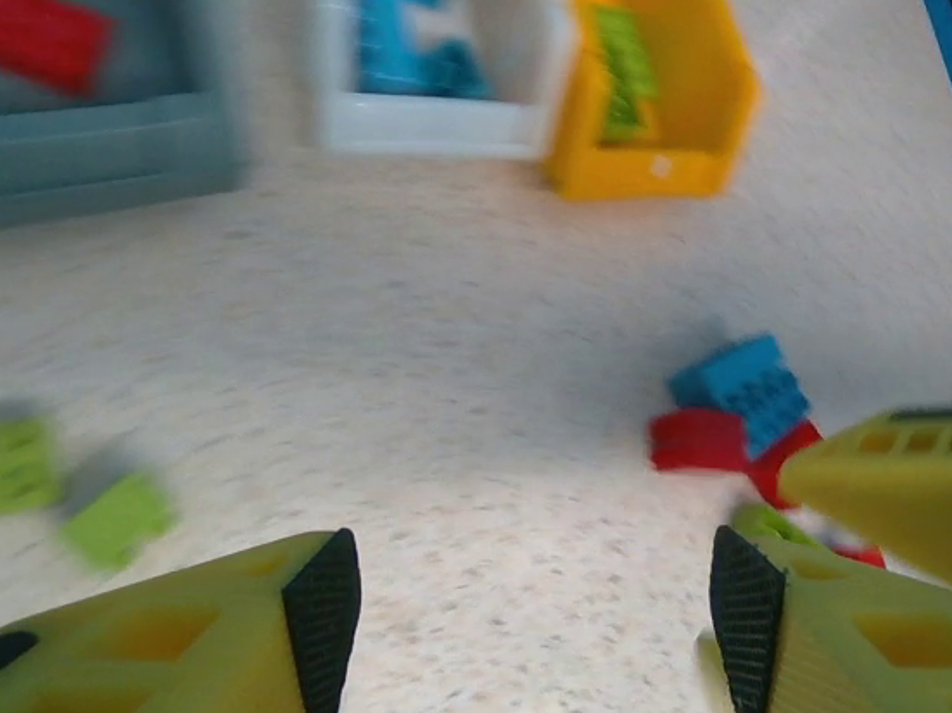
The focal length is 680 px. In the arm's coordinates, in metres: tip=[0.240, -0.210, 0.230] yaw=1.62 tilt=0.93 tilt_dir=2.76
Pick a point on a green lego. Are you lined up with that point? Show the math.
Green lego: pixel (624, 68)
Where the gripper would land if lowered straight down: (282, 560)
Offset right in the picture: about 0.166 m
Offset up in the picture: about 0.294 m
Picture right, in the arm's axes = (cos(yaw), sin(yaw)) = (cos(1.62), sin(1.62)) = (-0.049, 0.999)
Picture up, in the arm's axes = (-sin(yaw), cos(yaw)) = (-0.999, -0.049)
Move = offset right * picture right + offset up * picture up = 0.166 * (-0.049, 0.999) + 0.294 * (-0.999, -0.049) = (-0.302, 0.151) m
Target = tip + move = (0.240, -0.210) + (-0.302, 0.151) = (-0.062, -0.059) m
Length of the move = sqrt((-0.302)^2 + 0.151^2) = 0.338 m
Lined up (within 0.02 m)? 0.338 >= 0.02, so no
